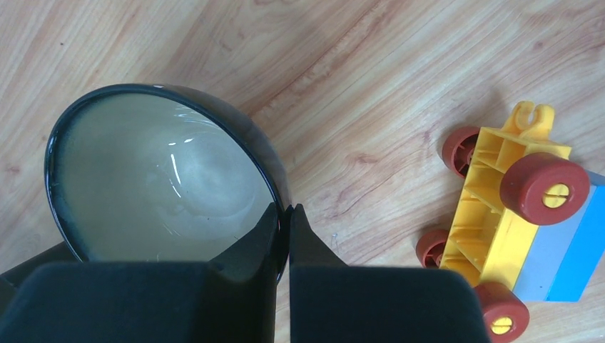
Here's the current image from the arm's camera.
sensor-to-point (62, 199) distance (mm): 153
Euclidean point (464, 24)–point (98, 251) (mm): 227
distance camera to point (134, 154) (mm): 163
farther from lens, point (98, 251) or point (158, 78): point (158, 78)
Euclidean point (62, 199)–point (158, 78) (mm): 101
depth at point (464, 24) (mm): 157
